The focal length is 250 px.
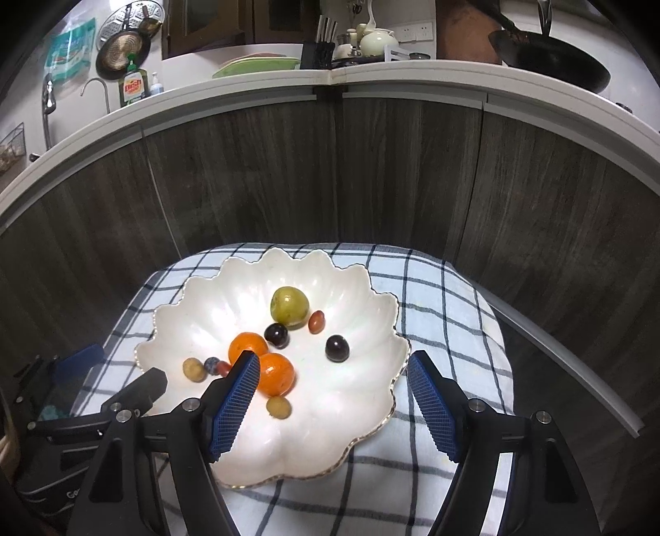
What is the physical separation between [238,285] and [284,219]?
34.8cm

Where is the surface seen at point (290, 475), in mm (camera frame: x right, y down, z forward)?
(-30, 133, 138)

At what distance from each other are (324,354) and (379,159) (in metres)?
0.43

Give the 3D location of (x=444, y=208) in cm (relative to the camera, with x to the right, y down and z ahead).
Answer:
(20.5, -14.0, 42.4)

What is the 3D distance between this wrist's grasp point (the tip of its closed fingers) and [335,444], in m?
0.10

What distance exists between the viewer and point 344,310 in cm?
30.5

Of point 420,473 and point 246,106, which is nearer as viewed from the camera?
point 420,473

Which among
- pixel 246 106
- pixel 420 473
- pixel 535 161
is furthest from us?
pixel 246 106

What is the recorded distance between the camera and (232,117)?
0.41 meters

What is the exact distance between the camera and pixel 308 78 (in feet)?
1.40

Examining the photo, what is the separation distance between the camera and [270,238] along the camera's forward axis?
0.64m

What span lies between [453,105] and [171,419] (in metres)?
0.48

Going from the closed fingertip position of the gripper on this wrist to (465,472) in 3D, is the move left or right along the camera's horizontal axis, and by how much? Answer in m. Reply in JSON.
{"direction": "right", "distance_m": 0.035}

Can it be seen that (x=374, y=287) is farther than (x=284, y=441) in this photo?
Yes

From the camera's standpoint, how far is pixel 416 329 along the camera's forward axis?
306 millimetres

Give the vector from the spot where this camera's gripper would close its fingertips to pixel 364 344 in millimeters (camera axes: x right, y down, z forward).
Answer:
(32, 30, 141)

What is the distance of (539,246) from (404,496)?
0.38 meters

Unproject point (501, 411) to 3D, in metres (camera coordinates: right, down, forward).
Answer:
(0.179, 0.136, 0.201)

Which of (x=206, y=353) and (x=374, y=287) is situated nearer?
(x=206, y=353)

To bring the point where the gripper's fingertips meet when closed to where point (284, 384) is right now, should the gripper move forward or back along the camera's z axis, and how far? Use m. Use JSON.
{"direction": "forward", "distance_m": 0.100}

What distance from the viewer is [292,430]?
8.35 inches

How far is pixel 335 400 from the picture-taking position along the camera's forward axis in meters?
0.23

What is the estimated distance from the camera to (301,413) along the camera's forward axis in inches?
8.93

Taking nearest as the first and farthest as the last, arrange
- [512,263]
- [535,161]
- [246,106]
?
[535,161]
[512,263]
[246,106]

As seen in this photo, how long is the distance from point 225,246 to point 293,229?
227mm

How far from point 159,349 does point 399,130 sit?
531 mm

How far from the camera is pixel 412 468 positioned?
178 millimetres
